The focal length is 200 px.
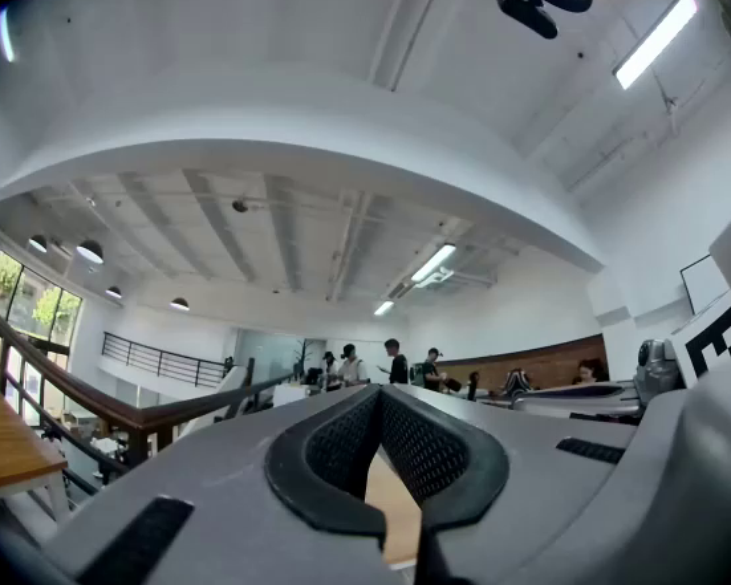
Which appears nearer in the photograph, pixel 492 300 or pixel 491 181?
pixel 491 181

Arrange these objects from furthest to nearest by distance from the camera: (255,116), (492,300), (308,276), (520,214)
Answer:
(308,276) → (492,300) → (520,214) → (255,116)

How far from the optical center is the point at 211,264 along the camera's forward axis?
204.13 inches

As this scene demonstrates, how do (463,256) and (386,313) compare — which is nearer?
(463,256)

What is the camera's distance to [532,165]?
5.412ft

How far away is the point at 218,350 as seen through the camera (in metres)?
5.51

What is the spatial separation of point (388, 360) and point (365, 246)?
169.28 inches

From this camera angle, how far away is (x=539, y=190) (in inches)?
56.06

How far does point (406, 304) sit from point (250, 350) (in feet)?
17.98

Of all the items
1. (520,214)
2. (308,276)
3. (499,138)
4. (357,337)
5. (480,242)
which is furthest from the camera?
(357,337)

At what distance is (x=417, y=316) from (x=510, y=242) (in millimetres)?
4027

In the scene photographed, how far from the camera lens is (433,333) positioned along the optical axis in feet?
18.44

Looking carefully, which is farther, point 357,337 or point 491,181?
point 357,337

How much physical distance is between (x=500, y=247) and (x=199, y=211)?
577.1 centimetres

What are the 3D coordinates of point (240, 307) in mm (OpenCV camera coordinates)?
(-4146, 503, 6129)

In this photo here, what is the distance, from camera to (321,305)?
6837 mm

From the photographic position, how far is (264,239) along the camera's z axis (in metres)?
4.16

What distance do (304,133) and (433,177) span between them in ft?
2.40

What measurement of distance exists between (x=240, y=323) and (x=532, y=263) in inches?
306.95

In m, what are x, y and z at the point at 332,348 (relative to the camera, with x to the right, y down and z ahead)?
(-1.094, 1.835, 6.460)

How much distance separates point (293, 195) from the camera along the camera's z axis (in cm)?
289.4

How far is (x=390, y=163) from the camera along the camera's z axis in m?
0.92

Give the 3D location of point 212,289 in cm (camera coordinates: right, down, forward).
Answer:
(-522.6, -6.0, 601.1)
